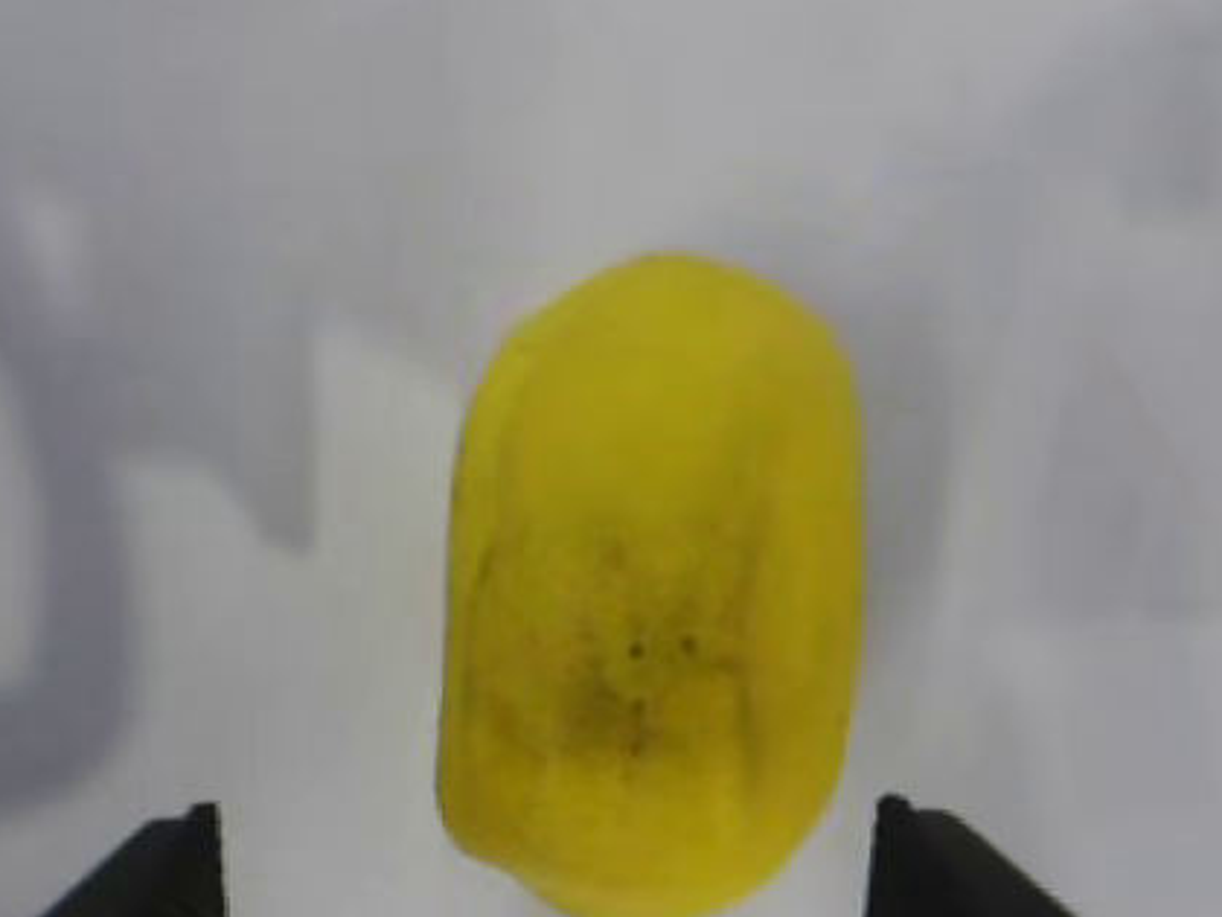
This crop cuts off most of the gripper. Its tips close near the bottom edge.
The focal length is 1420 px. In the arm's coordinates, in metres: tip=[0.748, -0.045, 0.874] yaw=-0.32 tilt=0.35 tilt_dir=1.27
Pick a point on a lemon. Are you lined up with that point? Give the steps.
Lemon: at (656, 589)
Where the gripper would land: (538, 865)
Gap right in the image ≈ 0.011 m
Gap up in the image ≈ 0.026 m
Image right, in the arm's axes = (cos(yaw), sin(yaw)) = (cos(-0.32), sin(-0.32)) = (0.949, -0.315)
Image up, in the arm's axes = (-sin(yaw), cos(yaw)) = (0.315, 0.949)
Move = gap right * image right + gap up * image up = 0.011 * (0.949, -0.315) + 0.026 * (0.315, 0.949) = (0.019, 0.021) m
Goal = tip + move = (0.748, -0.045) + (0.019, 0.021) = (0.767, -0.024) m
Length of the move = sqrt(0.019^2 + 0.021^2) = 0.028 m
Lined up (within 0.02 m)? 0.028 >= 0.02, so no
